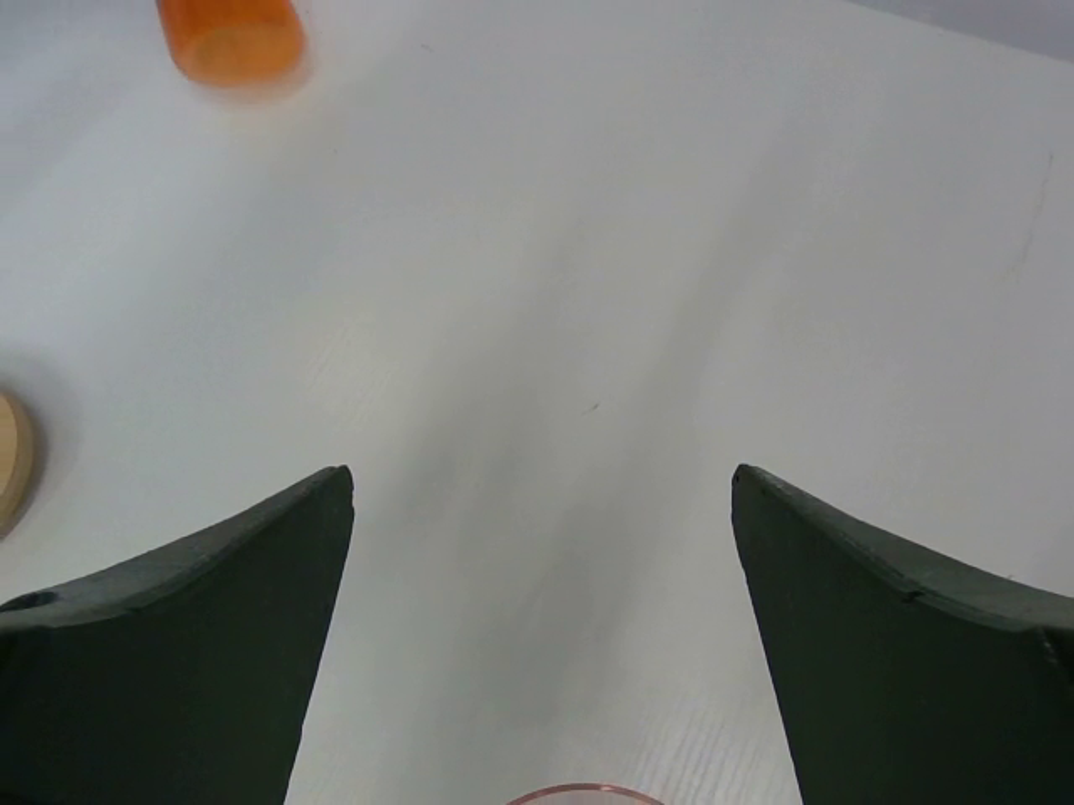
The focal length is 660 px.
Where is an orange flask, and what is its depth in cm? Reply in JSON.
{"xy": [225, 42], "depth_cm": 45.5}
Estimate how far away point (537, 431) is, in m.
0.357
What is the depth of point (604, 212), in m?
0.415
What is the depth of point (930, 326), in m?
0.374
